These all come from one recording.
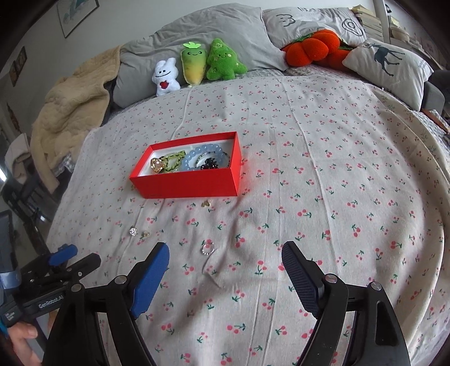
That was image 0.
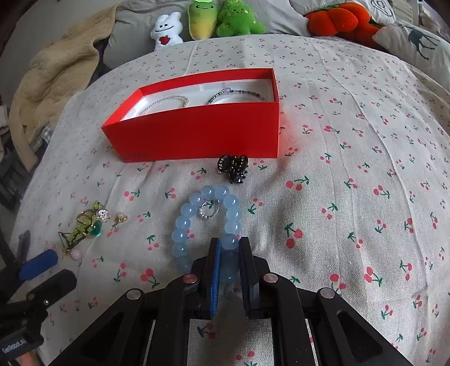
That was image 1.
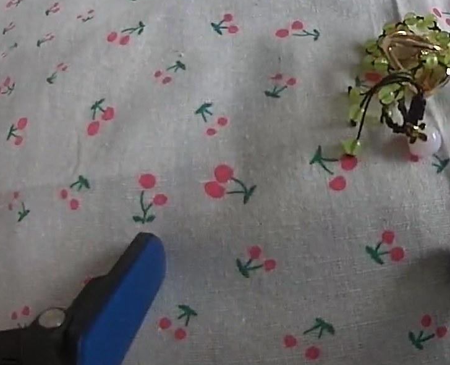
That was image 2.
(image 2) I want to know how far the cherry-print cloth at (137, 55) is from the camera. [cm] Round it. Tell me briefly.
16 cm from the camera.
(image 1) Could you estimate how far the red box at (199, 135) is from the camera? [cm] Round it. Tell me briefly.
15 cm or so.
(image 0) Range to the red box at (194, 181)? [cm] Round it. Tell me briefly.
I'd say 24 cm.
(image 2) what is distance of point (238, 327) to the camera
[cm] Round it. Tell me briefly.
10 cm or so.
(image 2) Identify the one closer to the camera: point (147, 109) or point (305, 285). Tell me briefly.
Point (305, 285) sits closer.
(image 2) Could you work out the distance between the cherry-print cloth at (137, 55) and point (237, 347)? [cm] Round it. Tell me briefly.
About 13 cm, straight-line.
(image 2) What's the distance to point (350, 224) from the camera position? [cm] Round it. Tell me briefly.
Depth: 11 cm.
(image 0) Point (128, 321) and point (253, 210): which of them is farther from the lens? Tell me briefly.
Point (253, 210), it's more distant.
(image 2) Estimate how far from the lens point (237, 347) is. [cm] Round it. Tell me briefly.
It's roughly 10 cm from the lens.
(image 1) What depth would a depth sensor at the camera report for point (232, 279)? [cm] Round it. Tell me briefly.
Depth: 10 cm.
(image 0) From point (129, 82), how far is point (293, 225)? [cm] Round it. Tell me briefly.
About 94 cm apart.
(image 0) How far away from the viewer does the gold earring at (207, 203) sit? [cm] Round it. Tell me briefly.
Around 26 cm.
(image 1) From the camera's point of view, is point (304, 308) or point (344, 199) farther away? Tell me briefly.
That's point (344, 199).
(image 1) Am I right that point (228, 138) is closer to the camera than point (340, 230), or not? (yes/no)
no
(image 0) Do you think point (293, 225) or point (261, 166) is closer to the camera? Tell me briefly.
Point (293, 225) is closer to the camera.
